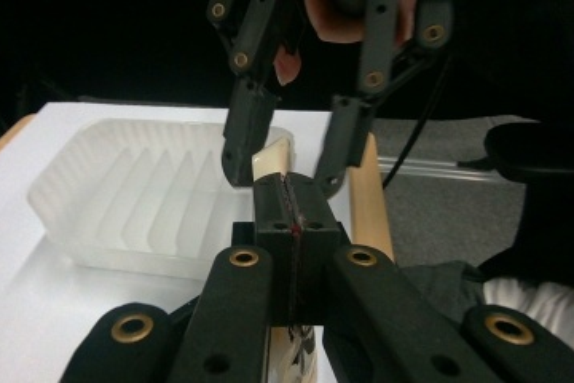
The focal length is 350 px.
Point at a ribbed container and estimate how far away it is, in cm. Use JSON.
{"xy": [136, 203], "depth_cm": 34.7}
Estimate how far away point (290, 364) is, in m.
0.092
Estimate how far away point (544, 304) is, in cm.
35.5
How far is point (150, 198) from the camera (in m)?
0.361
